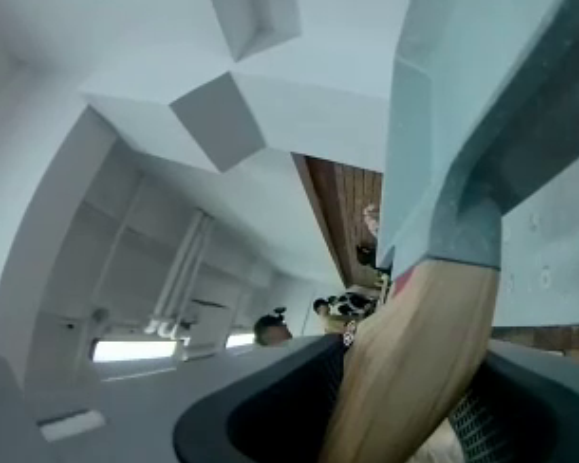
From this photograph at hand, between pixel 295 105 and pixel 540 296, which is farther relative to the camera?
pixel 295 105

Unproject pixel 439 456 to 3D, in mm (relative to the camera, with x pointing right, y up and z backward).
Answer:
(1098, -1994, -1937)

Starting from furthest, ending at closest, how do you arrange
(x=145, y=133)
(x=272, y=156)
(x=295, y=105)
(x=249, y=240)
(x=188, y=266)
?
(x=249, y=240)
(x=188, y=266)
(x=272, y=156)
(x=145, y=133)
(x=295, y=105)

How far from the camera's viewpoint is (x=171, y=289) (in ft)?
10.090

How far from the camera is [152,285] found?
10.350 ft

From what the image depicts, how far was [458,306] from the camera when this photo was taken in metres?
0.070

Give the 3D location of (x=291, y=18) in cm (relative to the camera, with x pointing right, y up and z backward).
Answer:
(-3.5, 61.7, -73.8)

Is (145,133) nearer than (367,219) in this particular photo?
Yes

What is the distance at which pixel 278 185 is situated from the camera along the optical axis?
1.709 m

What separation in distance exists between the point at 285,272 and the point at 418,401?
17.037 feet

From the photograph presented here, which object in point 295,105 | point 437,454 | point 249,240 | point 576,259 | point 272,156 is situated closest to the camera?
point 576,259

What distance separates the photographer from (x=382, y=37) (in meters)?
0.665

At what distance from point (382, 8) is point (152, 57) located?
77.1 centimetres

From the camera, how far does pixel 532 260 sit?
9.73 inches

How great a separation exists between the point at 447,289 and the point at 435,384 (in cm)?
2.8

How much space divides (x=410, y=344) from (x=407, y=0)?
0.787m

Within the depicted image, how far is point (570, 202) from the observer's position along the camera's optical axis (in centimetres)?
18.8

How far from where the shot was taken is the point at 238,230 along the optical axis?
3.438 m

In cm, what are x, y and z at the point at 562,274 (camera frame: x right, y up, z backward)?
(24.7, -4.9, -18.8)

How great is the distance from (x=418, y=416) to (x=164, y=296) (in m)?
3.291

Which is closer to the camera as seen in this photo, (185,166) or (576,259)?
(576,259)

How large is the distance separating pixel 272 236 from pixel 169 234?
1.086 m

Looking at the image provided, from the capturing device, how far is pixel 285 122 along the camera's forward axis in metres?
0.947
